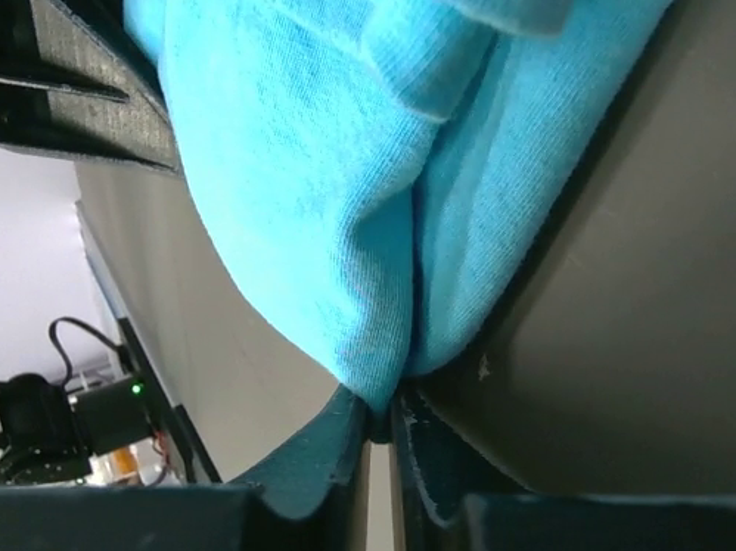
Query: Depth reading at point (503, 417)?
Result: Approx. 11.8 centimeters.
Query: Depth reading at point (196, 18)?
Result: Approx. 12.8 centimeters.
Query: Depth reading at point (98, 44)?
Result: Approx. 18.5 centimeters.
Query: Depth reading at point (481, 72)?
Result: Approx. 8.6 centimeters.
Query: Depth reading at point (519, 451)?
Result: Approx. 11.6 centimeters.
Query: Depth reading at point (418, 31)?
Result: Approx. 7.7 centimeters.
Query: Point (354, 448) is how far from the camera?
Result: Approx. 9.3 centimeters.
